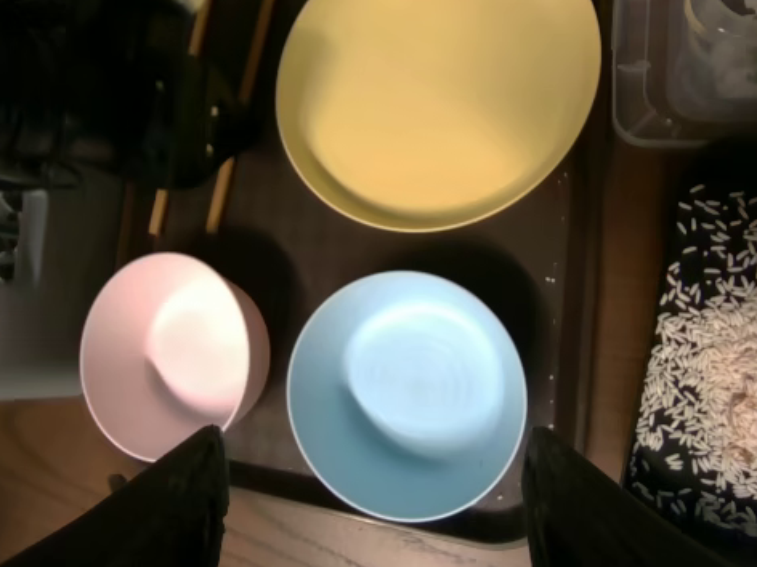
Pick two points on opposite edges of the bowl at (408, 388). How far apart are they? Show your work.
Real size ≈ 12.2 cm
Edges: (406, 273), (406, 521)
Apparent size = 521 - 273 = 248 px
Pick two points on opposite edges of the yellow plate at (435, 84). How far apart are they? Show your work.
Real size ≈ 17.9 cm
Edges: (278, 113), (587, 113)
Apparent size = 587 - 278 = 309 px
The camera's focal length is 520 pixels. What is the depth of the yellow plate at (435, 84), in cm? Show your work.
Depth = focal length · real size / apparent size = 520 · 17.9 / 309 = 30.1 cm
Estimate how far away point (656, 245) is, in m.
0.265
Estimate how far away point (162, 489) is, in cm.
7.8
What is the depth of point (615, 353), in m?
0.267
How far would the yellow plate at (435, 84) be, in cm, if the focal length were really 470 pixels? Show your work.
Depth = focal length · real size / apparent size = 470 · 17.9 / 309 = 27.2 cm
